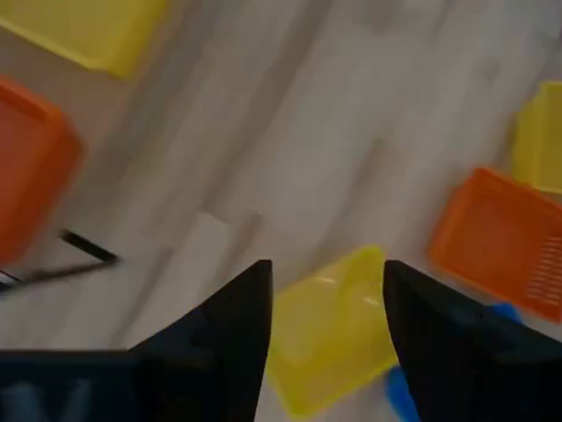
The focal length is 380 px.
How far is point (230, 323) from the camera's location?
68mm

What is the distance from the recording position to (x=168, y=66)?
16.35 inches

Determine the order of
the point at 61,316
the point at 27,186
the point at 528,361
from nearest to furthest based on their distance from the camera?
the point at 528,361, the point at 27,186, the point at 61,316

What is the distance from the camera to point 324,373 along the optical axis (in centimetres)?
40.6

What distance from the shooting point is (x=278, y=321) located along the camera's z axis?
0.417 metres

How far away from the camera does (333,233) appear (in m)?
0.420

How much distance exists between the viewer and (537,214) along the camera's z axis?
403mm

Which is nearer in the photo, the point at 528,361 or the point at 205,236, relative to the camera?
the point at 528,361

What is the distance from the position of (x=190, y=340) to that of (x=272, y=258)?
35.6cm

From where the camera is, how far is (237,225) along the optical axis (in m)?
0.416

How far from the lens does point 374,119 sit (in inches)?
16.72

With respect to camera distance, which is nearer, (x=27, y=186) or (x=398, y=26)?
(x=27, y=186)

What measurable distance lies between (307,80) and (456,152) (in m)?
0.189

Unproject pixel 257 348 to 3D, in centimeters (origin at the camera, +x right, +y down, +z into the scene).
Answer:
(-0.5, 3.1, 8.4)

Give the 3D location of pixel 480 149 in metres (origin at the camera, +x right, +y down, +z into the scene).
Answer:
(0.232, -0.071, 0.430)

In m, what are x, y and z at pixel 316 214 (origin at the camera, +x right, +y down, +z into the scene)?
(0.039, 0.004, 0.420)

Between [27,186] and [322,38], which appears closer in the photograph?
[27,186]

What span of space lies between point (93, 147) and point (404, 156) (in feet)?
1.111

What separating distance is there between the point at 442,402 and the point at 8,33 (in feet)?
1.673

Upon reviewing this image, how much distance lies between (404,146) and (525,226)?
6.77 inches

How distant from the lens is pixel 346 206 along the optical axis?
1.383 ft

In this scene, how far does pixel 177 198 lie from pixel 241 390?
0.362 metres

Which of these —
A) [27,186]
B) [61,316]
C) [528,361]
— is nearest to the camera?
[528,361]
